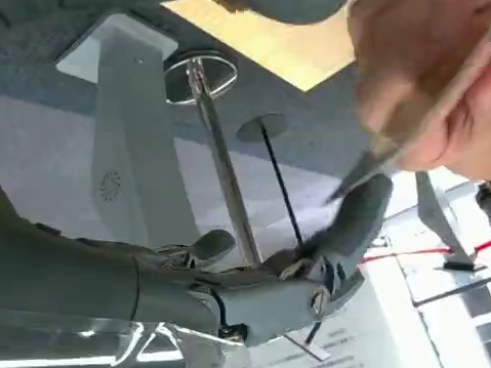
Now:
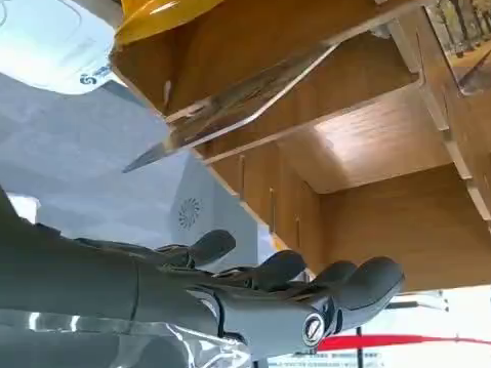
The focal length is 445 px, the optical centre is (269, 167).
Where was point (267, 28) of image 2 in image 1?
out of view
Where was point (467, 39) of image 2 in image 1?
out of view
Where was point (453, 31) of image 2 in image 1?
out of view
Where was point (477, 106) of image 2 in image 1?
out of view
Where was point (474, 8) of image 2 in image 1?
out of view
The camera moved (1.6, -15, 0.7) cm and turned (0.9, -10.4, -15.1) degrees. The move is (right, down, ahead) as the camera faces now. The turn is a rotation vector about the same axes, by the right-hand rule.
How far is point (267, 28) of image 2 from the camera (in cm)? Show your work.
Match in image 1: out of view, so can't triangulate
Estimated depth ~ 15.7 cm
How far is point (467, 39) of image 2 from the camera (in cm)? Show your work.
Match in image 1: out of view, so can't triangulate
Estimated depth ~ 17.2 cm
